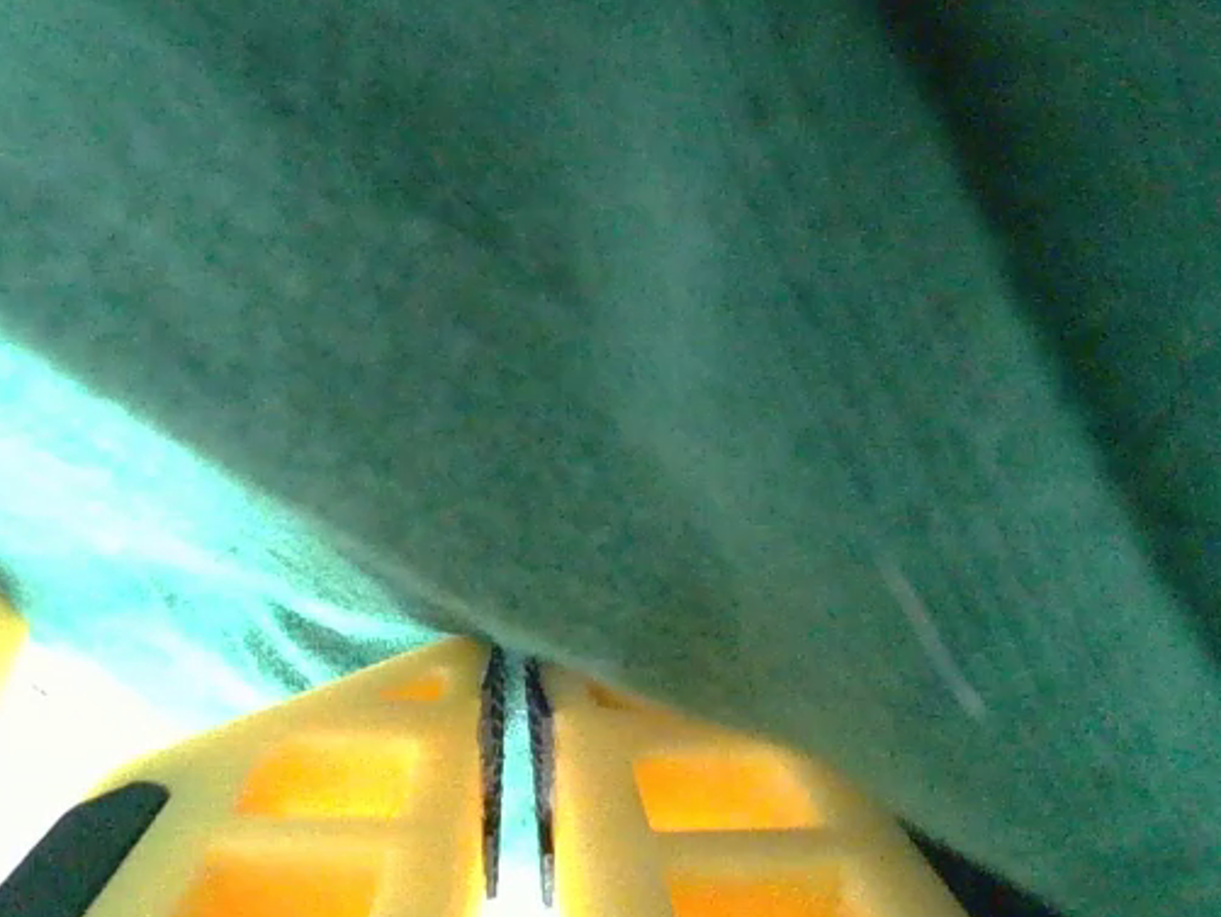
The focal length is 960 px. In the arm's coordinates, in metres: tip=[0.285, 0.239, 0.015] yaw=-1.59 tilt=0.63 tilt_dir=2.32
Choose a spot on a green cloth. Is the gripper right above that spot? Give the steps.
Green cloth: pixel (356, 139)
Going straight down, the gripper lands at: (524, 682)
Error right in the image ≈ -0.023 m
Error up in the image ≈ 0.047 m
Image right, in the arm's axes = (cos(yaw), sin(yaw)) = (cos(-1.59), sin(-1.59)) = (-0.019, -1.000)
Image up, in the arm's axes = (-sin(yaw), cos(yaw)) = (1.000, -0.019)
Move = error right × image right + error up × image up = -0.023 × (-0.019, -1.000) + 0.047 × (1.000, -0.019) = (0.047, 0.022) m
Goal = tip + move = (0.285, 0.239) + (0.047, 0.022) = (0.332, 0.261) m
Length of the move = √(0.047² + 0.022²) = 0.052 m
Lined up (within 0.02 m)? 0.052 ≥ 0.02, so no
